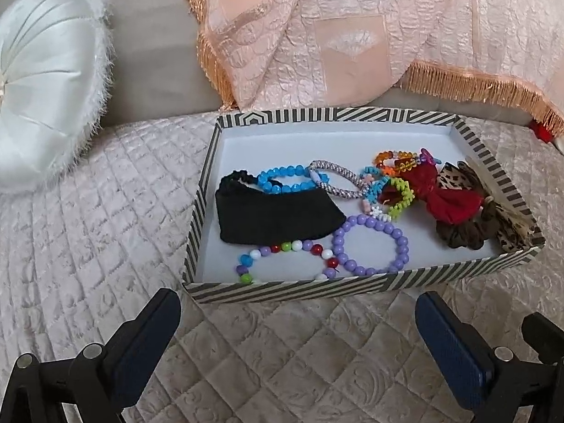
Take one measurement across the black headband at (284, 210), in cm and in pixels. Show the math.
True size ≈ 10.8 cm
Edges: (215, 205), (345, 216)
Size in the image = √((345 - 215)² + (216 - 205)²) = 130 px
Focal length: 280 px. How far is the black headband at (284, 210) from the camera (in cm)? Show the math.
Distance = focal length · true size / size in the image = 280 · 10.8 / 130 = 23.3 cm
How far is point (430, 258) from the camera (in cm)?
23.6
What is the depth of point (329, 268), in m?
0.23
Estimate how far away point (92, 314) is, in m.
0.20
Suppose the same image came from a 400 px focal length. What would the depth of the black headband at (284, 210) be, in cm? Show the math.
Distance = focal length · true size / size in the image = 400 · 10.8 / 130 = 33.2 cm
